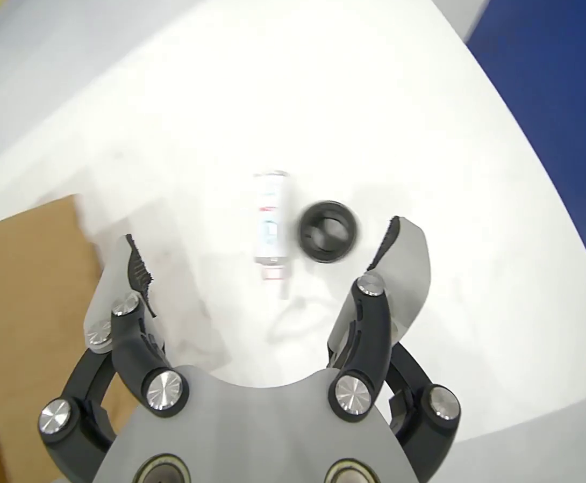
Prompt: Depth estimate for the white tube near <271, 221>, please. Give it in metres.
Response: 0.252m.

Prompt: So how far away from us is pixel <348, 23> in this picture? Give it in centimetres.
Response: 27.3cm.

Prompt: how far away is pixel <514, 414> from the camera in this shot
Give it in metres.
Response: 0.244m.

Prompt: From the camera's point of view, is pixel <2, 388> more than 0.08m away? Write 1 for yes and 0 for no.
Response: 1

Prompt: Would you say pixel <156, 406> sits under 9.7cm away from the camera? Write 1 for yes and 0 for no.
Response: 1

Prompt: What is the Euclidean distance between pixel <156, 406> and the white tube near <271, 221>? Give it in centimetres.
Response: 20.5cm.

